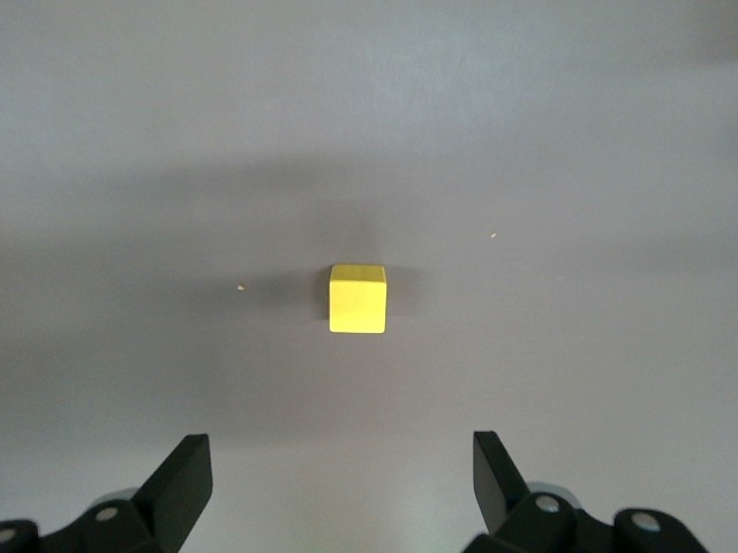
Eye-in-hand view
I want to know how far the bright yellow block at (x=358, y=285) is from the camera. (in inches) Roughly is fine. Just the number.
15
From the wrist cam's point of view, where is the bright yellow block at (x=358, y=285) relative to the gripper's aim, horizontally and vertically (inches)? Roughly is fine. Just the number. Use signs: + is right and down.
+0, -1
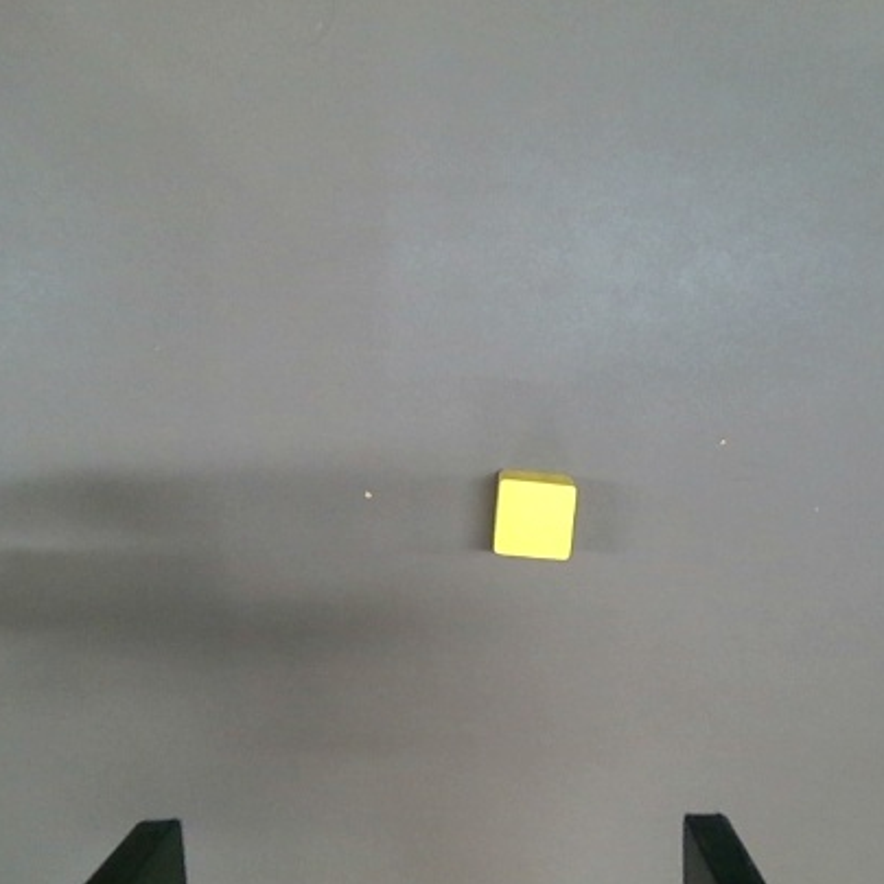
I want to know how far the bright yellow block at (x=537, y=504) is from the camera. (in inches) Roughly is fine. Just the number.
21
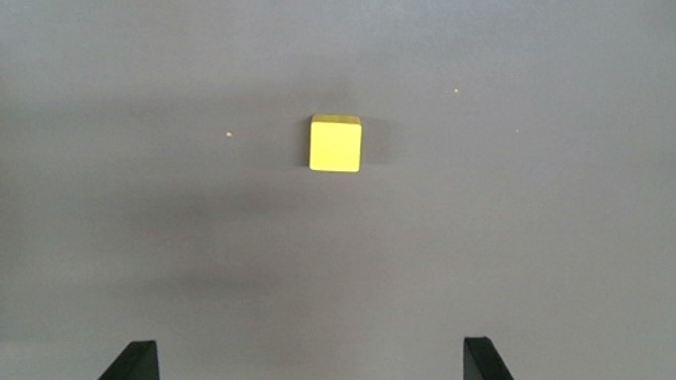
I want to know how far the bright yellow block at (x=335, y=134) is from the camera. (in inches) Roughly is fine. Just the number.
20
